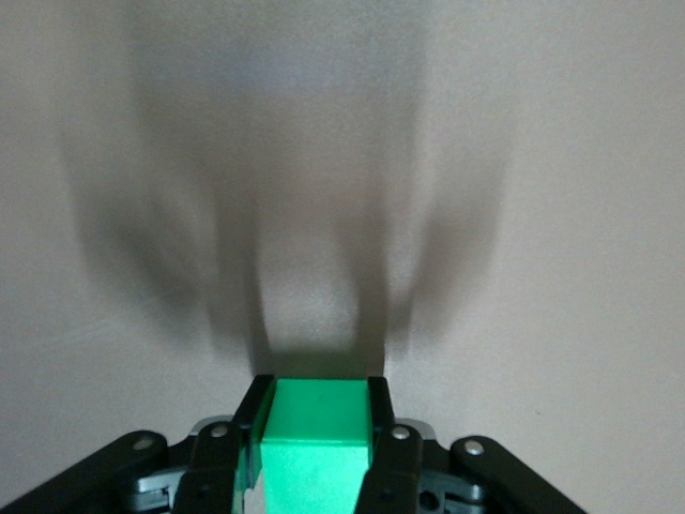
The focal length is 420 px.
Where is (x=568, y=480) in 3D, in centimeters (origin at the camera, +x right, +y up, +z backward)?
(9.9, -9.7, -18.3)

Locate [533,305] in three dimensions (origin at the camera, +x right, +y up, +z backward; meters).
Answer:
(0.070, -0.016, -0.153)

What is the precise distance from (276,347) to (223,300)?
1.06 inches

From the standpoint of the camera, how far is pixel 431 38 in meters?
0.122

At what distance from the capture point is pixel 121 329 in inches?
6.13

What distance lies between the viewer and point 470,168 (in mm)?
136

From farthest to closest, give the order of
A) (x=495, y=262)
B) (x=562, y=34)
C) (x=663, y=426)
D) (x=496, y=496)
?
1. (x=663, y=426)
2. (x=495, y=262)
3. (x=562, y=34)
4. (x=496, y=496)

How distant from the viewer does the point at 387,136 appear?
13.2cm

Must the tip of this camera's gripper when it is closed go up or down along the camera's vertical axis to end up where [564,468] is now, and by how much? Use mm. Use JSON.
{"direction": "down", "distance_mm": 29}

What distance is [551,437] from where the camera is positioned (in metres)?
0.174

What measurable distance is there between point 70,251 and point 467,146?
141 mm

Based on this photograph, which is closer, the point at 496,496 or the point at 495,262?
the point at 496,496

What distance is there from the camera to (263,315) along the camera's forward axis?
0.505ft

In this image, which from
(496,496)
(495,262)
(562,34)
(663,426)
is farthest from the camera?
(663,426)

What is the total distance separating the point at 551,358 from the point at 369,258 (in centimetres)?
8.3

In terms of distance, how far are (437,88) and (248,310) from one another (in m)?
0.099

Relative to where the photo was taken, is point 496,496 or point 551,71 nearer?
point 496,496

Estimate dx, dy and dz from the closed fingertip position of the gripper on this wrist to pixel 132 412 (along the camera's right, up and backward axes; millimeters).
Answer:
(-77, 0, -4)

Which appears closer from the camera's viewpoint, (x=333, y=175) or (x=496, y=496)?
(x=496, y=496)

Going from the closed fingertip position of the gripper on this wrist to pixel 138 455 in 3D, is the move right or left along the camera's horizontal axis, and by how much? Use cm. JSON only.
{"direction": "left", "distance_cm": 4.2}

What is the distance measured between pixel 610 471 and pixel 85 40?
0.844 ft

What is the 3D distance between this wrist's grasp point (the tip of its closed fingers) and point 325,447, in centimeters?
4.6

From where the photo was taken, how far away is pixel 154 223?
0.464ft

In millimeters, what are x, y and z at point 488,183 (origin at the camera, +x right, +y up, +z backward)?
(47, 26, -138)

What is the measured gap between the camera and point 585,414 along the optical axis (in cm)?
17.1

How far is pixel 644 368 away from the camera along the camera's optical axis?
163mm

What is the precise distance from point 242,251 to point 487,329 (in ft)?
0.312
